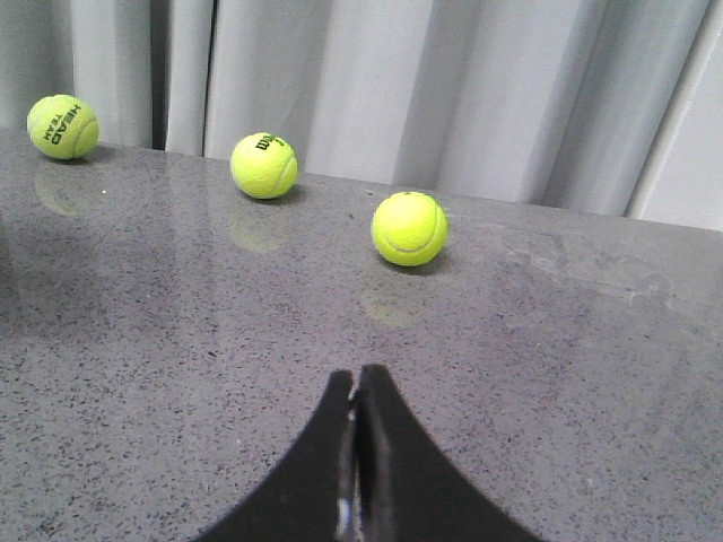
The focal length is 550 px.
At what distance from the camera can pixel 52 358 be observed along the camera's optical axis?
33.3cm

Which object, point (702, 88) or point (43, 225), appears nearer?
point (43, 225)

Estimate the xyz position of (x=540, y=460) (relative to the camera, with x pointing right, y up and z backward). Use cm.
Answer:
(10.4, -11.5, -31.9)

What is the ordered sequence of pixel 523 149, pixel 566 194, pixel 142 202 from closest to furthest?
pixel 142 202 → pixel 523 149 → pixel 566 194

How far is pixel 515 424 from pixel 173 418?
201 millimetres

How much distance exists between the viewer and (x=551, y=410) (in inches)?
14.10

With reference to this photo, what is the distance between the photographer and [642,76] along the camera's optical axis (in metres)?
0.63

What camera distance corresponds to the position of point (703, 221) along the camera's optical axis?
0.71 m

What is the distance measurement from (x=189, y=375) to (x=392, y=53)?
1.414 feet

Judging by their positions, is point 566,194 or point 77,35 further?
point 566,194

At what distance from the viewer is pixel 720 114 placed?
638mm

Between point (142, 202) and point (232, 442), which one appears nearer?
point (232, 442)

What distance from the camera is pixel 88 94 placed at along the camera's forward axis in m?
0.65

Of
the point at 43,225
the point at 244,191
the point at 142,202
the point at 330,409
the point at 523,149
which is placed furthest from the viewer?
the point at 523,149

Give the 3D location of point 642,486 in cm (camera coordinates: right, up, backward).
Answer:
(15.9, -12.7, -31.3)

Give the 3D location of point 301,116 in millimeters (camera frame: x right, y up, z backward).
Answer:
(-68, 169, -669)

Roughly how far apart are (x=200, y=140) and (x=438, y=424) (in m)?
0.48

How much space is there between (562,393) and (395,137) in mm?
380

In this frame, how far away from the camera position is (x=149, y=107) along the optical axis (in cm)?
66.3

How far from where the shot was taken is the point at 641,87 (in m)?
0.63

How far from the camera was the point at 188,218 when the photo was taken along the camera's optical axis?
0.52 meters

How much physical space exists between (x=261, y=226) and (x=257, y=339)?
177 mm

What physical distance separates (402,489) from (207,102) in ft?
2.12
